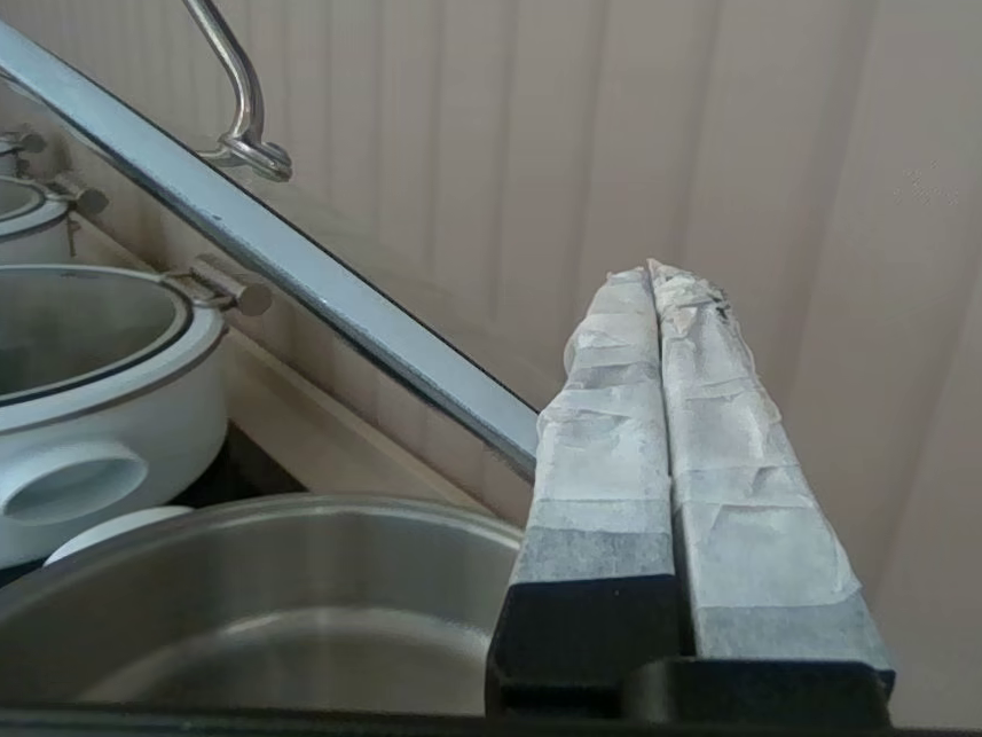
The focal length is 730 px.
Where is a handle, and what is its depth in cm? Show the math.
Pixel: (69, 480)
Edges: (57, 446), (81, 516)
Size in the image = sqrt((81 - 57)^2 + (516 - 446)^2) = 74 px
Physical size: about 4.6 cm
Distance = focal length * physical size / size in the image = 730 * 4.6 / 74 = 45.4 cm
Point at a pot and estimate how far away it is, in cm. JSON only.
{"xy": [303, 601], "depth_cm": 39.0}
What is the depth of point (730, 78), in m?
0.343
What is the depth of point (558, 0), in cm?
40.0
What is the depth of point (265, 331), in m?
0.760
